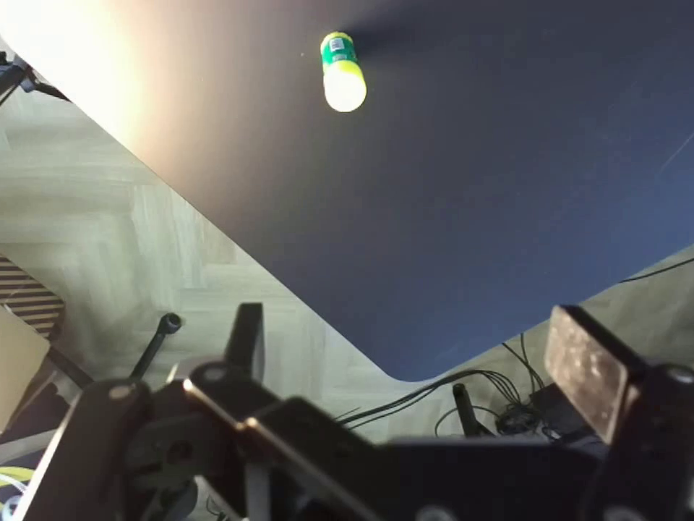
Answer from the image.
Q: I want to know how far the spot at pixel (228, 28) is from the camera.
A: about 47.4cm
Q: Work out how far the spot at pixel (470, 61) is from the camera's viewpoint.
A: about 51.4cm
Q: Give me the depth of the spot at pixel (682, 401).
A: about 10.9cm
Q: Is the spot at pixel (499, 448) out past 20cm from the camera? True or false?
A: false
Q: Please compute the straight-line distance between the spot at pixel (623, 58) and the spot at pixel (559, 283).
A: about 27.8cm
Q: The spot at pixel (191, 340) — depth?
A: about 177.2cm
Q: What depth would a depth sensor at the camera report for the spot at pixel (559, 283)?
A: about 69.3cm
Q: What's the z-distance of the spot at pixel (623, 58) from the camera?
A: about 52.4cm
